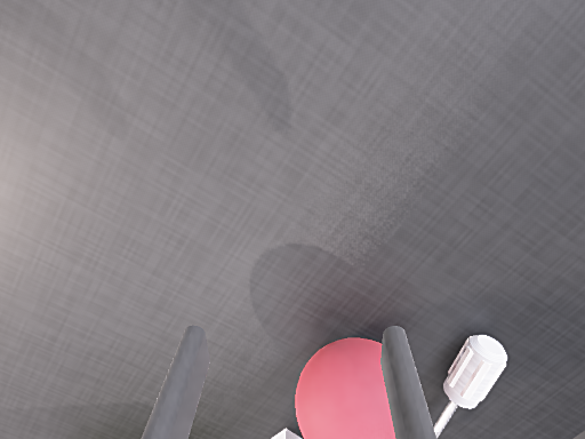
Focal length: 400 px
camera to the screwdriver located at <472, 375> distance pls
22.3cm

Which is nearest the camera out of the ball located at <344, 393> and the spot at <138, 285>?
the ball located at <344, 393>

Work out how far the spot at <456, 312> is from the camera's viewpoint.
22.9cm

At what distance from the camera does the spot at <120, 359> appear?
25.1cm

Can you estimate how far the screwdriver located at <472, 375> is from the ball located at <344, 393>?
8.4cm

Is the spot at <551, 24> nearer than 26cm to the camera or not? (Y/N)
Y

